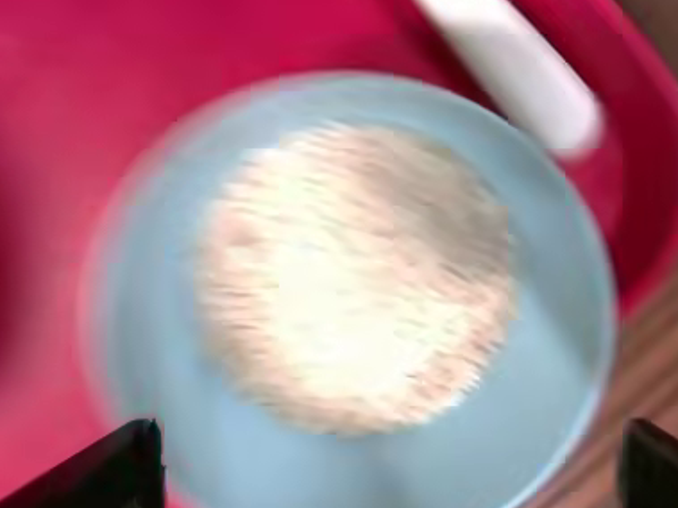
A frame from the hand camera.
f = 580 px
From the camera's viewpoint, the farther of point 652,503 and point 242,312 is point 242,312.
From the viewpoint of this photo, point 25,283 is 0.186m away.
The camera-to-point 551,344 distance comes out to 0.167m.
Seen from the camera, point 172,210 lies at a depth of 0.166m.
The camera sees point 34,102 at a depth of 0.171m.
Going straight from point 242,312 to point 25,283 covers 0.066m.
